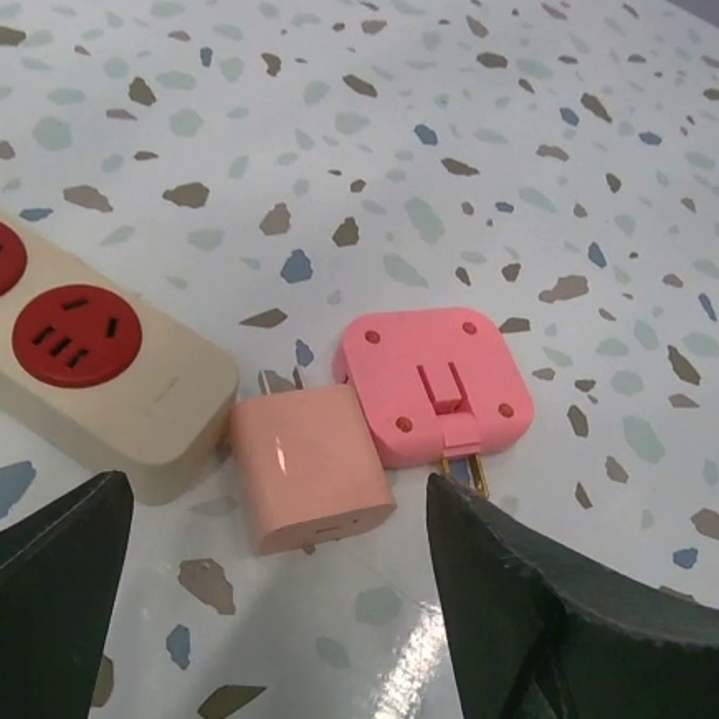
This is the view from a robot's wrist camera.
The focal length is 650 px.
How far are the tips of the gripper jaws from the plug seen at (x=308, y=460)?
Answer: 1.7 in.
How far sideways must you move the gripper to be aligned with the beige power strip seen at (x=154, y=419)?
Answer: 1.5 in left.
how far in front of the tool tip is the beige power strip, along the approach
Answer: 1.4 in.
